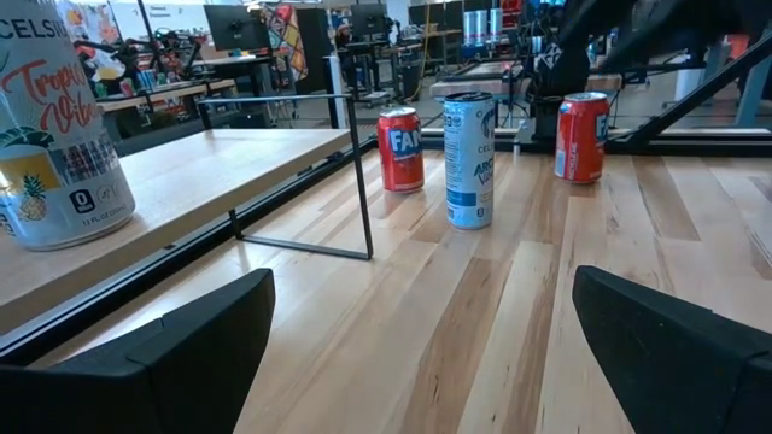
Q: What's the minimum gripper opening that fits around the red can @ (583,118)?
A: It's about 6 cm across.
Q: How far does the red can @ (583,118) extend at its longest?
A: Somewhere around 13 cm.
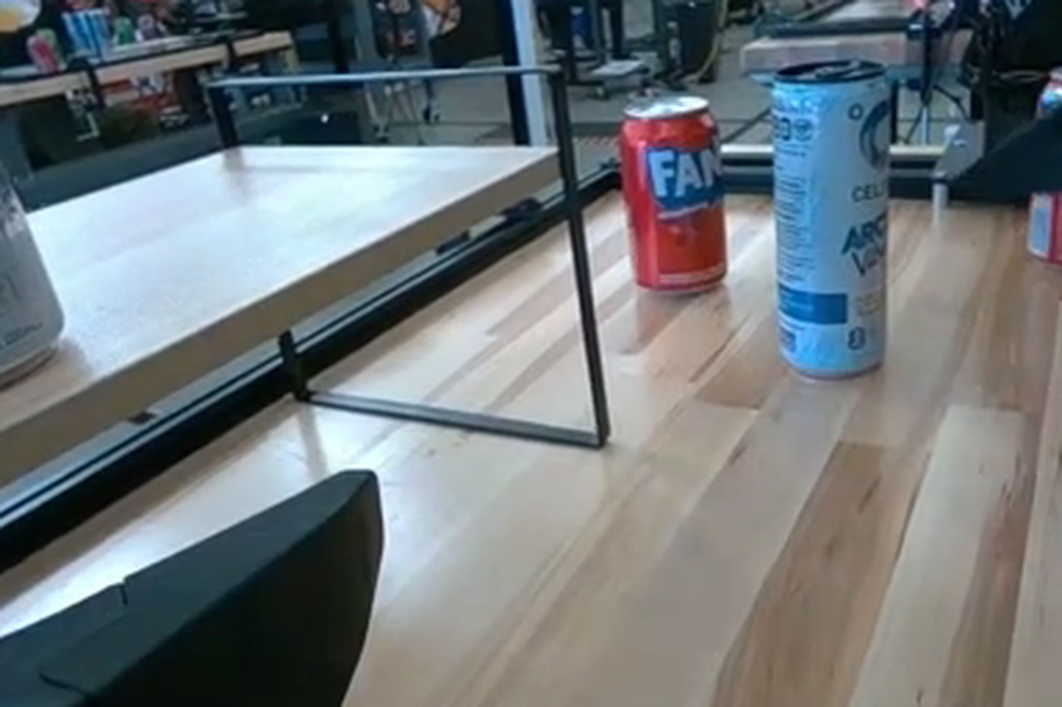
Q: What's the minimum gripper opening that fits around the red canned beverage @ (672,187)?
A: It's about 6 cm across.
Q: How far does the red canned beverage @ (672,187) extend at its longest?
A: Somewhere around 12 cm.
